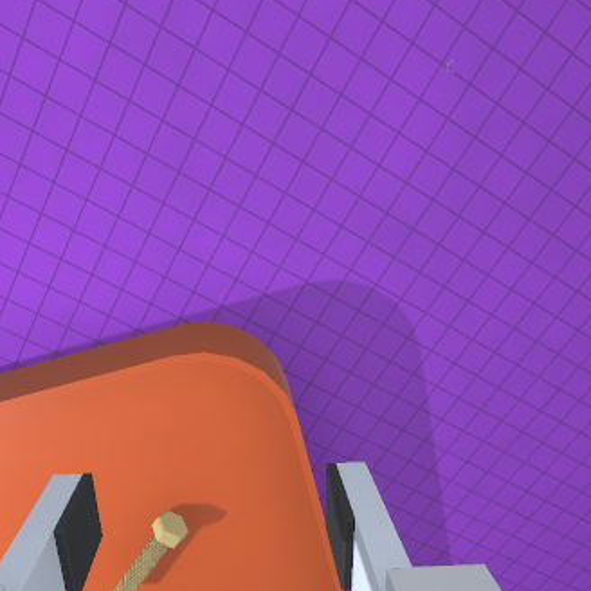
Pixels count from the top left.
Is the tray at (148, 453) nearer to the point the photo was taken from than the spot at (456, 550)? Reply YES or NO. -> YES.
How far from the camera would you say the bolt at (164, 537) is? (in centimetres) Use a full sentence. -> The z-distance from the camera to the bolt at (164, 537) is 24.8cm.
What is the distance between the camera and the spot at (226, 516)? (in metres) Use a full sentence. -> Along the camera's viewing axis, the spot at (226, 516) is 0.272m out.
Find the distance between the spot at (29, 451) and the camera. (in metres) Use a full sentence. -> Looking through the camera, the spot at (29, 451) is about 0.240m away.
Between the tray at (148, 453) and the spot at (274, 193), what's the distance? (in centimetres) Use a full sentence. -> A straight line from the tray at (148, 453) to the spot at (274, 193) would be 16.3cm long.
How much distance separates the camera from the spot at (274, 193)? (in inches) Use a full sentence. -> Seen from the camera, the spot at (274, 193) lies at a depth of 8.8in.
